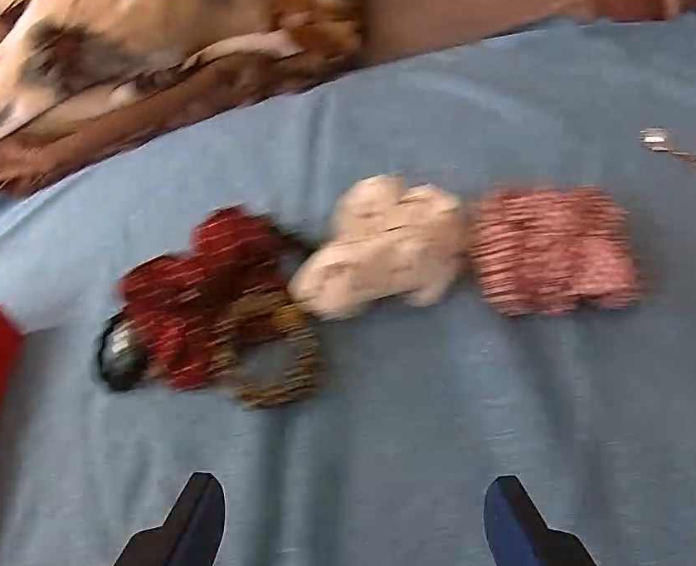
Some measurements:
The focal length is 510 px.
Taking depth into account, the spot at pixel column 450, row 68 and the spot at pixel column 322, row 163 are 168 mm apart.
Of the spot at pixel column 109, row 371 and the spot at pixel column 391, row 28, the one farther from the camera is the spot at pixel column 391, row 28.
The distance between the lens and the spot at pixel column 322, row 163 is 373 mm.
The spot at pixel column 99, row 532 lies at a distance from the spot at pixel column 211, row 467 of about 72 mm.
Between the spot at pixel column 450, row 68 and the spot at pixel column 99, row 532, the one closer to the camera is the spot at pixel column 99, row 532.
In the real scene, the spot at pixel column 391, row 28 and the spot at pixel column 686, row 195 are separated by 352 mm, point to point.
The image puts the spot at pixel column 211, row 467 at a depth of 224 mm.
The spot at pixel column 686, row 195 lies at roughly 253 mm from the camera.
